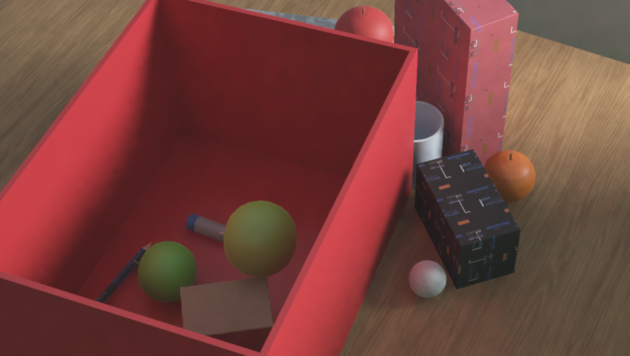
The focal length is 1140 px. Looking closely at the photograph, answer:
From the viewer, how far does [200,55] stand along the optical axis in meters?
1.283

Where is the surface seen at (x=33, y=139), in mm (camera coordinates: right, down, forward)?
(-346, -48, 1405)

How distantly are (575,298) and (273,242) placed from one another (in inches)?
13.54

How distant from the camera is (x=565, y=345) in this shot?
117.6 centimetres

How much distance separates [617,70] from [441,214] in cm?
39.0

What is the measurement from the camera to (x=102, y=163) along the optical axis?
1216 mm

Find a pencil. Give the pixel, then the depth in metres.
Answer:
(122,275), 1.240 metres

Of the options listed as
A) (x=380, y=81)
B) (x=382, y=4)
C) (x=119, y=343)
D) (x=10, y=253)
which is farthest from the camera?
(x=382, y=4)

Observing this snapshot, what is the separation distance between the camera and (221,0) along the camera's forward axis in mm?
1574

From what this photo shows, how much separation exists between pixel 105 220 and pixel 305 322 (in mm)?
343

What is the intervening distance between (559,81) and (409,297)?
39.1cm

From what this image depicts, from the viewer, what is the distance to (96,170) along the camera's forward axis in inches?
47.52

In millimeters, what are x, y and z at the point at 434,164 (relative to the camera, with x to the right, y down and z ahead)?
(132, -15, 1252)

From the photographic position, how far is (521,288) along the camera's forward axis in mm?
1227

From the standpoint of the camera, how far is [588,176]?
4.369 ft

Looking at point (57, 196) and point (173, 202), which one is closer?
point (57, 196)

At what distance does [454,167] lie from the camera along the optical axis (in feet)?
4.093

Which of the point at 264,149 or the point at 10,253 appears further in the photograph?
the point at 264,149
